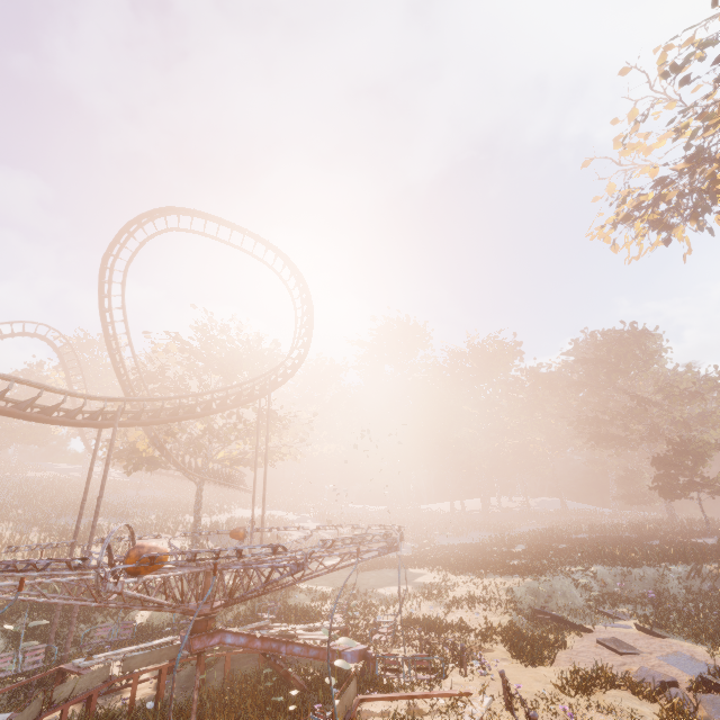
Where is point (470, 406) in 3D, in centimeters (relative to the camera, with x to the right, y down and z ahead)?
(2082, 877, 6762)

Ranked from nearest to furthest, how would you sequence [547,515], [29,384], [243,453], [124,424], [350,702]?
[350,702], [29,384], [124,424], [243,453], [547,515]

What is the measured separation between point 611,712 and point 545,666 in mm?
2735

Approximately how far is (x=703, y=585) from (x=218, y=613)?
81.6 ft

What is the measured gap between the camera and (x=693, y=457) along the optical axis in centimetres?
3450

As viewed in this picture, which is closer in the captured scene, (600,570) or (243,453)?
(600,570)

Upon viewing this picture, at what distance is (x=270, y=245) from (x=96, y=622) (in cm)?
2287

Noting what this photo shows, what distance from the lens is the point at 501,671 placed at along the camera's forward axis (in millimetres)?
8664

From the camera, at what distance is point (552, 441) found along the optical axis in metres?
74.8

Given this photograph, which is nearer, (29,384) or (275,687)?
(275,687)

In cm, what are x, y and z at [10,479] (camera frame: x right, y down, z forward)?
(-4712, 1616, 4856)

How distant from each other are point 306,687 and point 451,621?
689 centimetres

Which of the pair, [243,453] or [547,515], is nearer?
[243,453]

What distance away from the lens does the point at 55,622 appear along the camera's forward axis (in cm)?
1433

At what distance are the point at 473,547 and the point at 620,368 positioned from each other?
35599mm

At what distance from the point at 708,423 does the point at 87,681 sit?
5907 cm

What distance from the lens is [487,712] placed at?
328 inches

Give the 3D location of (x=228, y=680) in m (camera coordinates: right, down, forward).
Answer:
(-3.90, 9.52, 10.71)

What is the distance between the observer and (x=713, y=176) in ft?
58.7

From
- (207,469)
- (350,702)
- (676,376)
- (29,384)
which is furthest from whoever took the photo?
(676,376)

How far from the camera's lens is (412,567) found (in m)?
24.4

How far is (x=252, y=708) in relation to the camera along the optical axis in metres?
8.59

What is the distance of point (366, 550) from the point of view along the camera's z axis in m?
7.55
